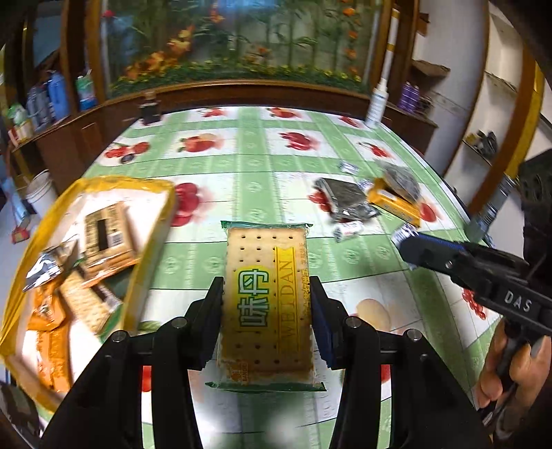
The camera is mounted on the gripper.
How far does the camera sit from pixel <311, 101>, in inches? 44.9
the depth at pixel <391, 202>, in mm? 280
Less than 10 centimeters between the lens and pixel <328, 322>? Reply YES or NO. YES
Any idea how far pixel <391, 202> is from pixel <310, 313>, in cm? 25.6
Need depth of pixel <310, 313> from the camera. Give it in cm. 10.2
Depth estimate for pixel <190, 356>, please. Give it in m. 0.065
